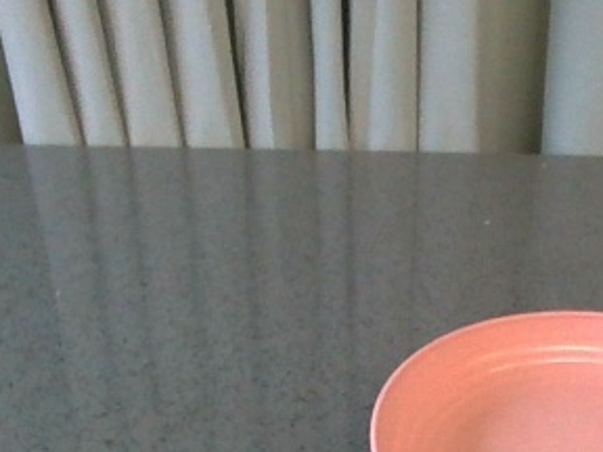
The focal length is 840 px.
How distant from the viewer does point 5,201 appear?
0.642 metres

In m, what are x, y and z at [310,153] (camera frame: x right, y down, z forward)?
(0.010, -0.060, 0.730)

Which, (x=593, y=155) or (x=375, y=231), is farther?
(x=593, y=155)

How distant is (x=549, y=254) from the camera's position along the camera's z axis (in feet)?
1.735

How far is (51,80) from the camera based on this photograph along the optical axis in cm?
73.4

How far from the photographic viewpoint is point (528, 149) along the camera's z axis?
2.468 feet

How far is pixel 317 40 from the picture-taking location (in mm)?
694

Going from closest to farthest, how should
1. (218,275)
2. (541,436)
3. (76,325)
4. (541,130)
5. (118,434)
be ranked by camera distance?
(541,436), (118,434), (76,325), (218,275), (541,130)

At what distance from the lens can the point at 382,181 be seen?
66.7 centimetres

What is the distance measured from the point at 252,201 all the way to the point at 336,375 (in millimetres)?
247

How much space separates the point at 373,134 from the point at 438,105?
60 mm

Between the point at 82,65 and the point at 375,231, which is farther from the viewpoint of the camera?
the point at 82,65

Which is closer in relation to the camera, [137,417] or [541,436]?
[541,436]

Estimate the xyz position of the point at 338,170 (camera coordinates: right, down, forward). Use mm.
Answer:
(31, -44, 690)

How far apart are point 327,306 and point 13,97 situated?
41.6 centimetres

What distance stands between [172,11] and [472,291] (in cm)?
35.5

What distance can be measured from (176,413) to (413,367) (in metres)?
0.111

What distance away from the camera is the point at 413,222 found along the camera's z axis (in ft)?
1.917

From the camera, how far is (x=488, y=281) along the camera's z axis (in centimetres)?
49.6

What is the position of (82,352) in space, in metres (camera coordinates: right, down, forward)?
(-0.111, 0.066, 0.439)

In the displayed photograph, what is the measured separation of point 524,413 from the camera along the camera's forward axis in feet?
1.184

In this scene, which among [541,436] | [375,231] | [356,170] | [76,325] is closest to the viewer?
[541,436]

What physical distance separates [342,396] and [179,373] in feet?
0.273
